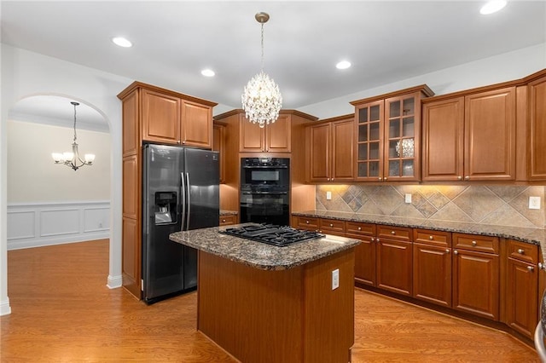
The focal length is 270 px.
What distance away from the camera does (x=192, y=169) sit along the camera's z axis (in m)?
3.40

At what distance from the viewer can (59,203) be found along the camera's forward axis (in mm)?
5910

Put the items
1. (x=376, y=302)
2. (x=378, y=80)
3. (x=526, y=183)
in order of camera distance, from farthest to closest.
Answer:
(x=378, y=80) > (x=376, y=302) > (x=526, y=183)

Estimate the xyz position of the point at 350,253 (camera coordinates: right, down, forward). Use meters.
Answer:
(0.58, 0.54, 2.04)

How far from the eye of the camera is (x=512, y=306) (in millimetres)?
2406

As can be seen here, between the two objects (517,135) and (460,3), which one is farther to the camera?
(517,135)

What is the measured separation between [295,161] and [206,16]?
8.13ft

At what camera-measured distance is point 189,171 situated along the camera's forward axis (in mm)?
3379

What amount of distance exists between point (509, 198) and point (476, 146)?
2.17 ft

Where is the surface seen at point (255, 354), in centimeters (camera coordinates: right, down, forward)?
(-12, 123, 194)

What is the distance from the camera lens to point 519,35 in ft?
8.63

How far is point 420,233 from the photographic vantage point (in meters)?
2.98

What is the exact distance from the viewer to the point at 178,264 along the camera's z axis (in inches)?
130

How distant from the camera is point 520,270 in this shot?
232 centimetres

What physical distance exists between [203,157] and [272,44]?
1572 mm

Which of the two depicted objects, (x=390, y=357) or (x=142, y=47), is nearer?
(x=390, y=357)

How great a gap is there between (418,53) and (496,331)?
2.86 meters

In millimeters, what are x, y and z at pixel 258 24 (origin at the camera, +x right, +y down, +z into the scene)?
(-126, -1414, 2455)

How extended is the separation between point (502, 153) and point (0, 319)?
5.20 meters

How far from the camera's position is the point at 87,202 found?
6.31 metres

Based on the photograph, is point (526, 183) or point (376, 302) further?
point (376, 302)

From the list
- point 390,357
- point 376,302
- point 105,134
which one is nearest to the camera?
point 390,357

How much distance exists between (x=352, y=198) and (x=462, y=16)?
8.39ft
